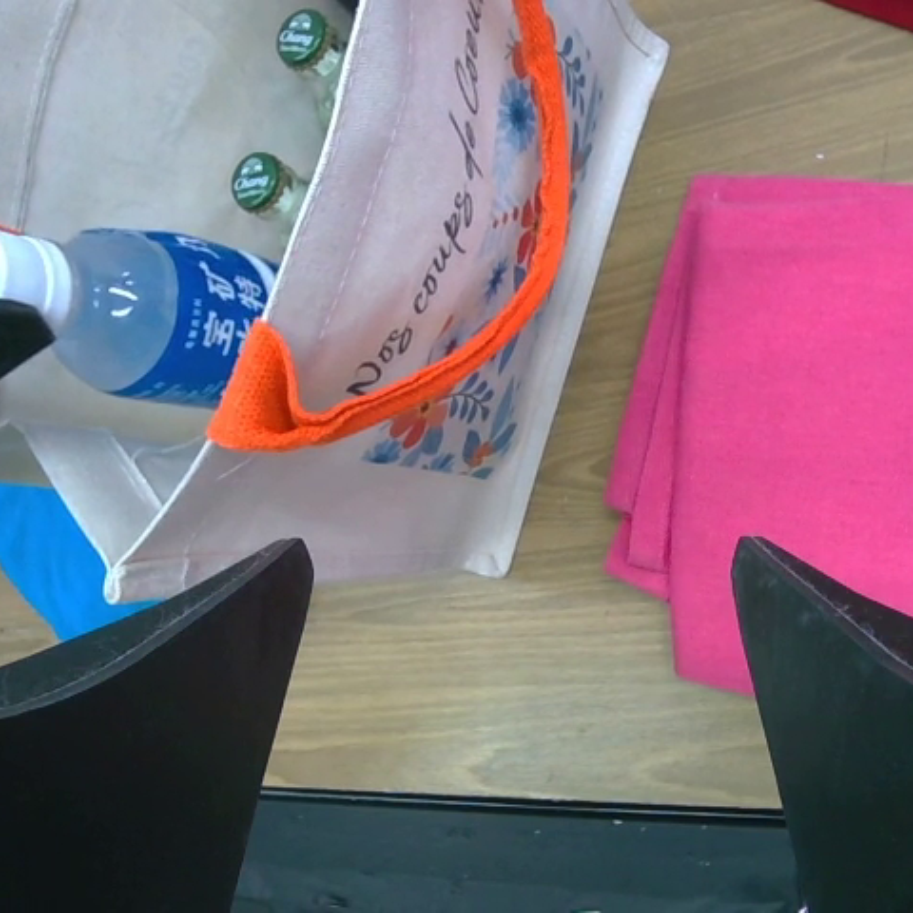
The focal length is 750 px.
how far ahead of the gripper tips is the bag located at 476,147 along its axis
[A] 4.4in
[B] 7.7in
[B] 7.7in
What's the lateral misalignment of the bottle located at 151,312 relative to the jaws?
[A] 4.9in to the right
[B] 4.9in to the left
[B] 4.9in to the left
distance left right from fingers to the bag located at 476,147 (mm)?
20mm to the left.
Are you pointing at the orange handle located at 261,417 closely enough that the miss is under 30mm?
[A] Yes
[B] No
[B] No
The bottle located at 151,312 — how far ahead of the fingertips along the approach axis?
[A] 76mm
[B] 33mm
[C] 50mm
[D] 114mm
[D] 114mm
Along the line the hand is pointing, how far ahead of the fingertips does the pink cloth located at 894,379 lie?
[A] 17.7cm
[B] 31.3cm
[A] 17.7cm
